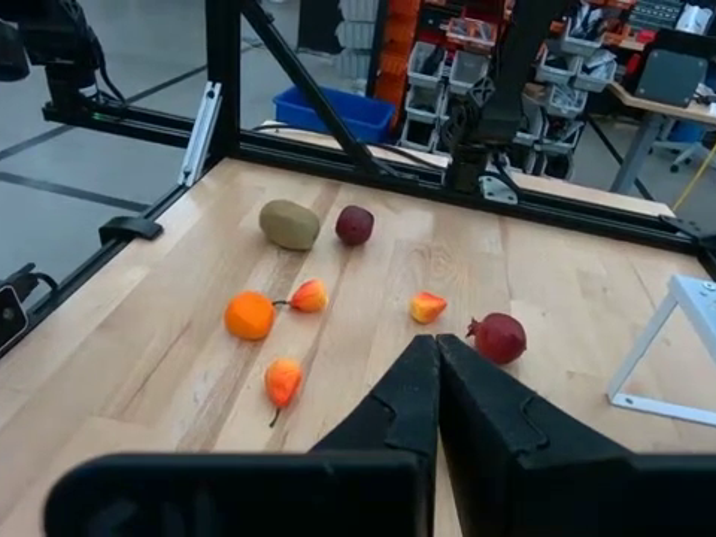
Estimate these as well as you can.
I want to know how far the spot at x=15, y=123 is from the camera. In centimeters, please. Format: JSON
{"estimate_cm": 267.7}
What is the depth value of the spot at x=569, y=487 (centimeters)? Format: JSON
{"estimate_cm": 4.0}
Does the spot at x=175, y=142 lie farther from the camera than the spot at x=598, y=51? Format: JSON
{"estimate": false}
